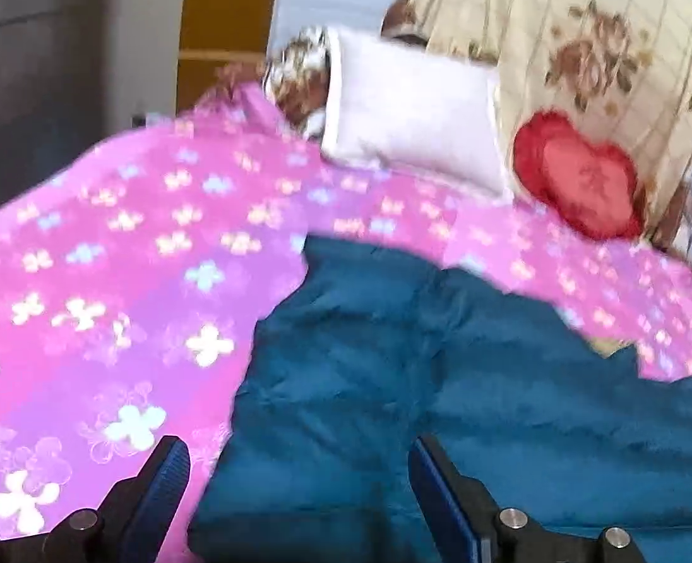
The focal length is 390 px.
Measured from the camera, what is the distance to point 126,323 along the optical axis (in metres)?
0.279

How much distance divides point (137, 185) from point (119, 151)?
11.3 centimetres

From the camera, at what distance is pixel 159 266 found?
1.135 feet

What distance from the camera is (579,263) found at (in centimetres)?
61.7

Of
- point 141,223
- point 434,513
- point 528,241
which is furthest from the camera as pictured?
point 528,241

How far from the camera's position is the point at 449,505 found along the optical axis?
7.9 cm

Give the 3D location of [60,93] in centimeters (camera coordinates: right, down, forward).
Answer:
(-82.9, -62.1, 84.5)

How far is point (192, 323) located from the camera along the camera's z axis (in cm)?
29.6

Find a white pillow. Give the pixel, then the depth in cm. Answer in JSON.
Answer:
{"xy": [411, 105], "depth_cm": 72.4}

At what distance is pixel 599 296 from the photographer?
0.534 m

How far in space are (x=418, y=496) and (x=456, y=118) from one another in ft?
2.592

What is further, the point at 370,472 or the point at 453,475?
the point at 370,472

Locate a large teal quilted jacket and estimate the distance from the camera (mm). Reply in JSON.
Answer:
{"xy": [458, 396], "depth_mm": 188}

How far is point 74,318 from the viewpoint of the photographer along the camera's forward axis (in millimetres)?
268

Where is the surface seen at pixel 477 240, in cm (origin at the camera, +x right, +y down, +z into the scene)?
(19.5, -6.5, 55.5)

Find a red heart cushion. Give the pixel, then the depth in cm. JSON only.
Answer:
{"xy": [578, 175], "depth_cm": 88.1}

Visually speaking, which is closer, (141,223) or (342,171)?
(141,223)

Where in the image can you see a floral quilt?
[584, 30]

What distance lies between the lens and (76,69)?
856 mm

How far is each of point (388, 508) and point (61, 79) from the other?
1.314 metres

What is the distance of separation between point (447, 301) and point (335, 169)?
472mm

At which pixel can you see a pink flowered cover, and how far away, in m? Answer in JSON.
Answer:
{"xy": [79, 270], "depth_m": 0.317}
